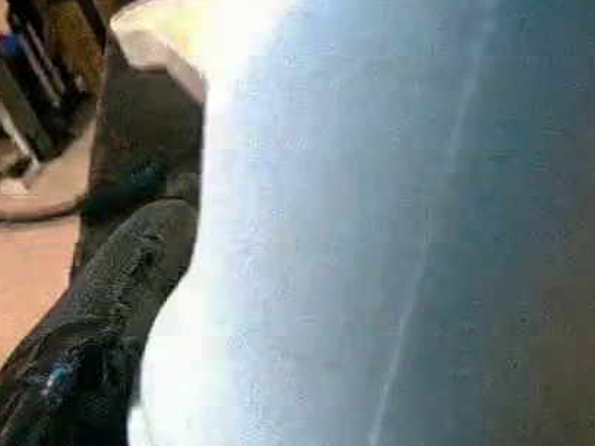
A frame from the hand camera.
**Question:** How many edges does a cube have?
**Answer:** Twelve edges

**Question:** Is pixel column 464, row 445 nearer than 4.4cm to the camera or not? (yes/no)
**Answer:** No

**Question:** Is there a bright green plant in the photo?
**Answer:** No, there is no bright green plant in view.

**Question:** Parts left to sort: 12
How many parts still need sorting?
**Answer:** 12 parts

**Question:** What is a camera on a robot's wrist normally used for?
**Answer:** It is used to see what the robot's hand is reaching for or handling.

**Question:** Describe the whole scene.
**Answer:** A smooth, blue-grey surface with a bright white edge and a thin pale line fills most of the view. On the left is a dark, textured, rounded shape, with an orange-tan surface and some blurry items behind it. The picture is blurry, so it is hard to say what the items are.

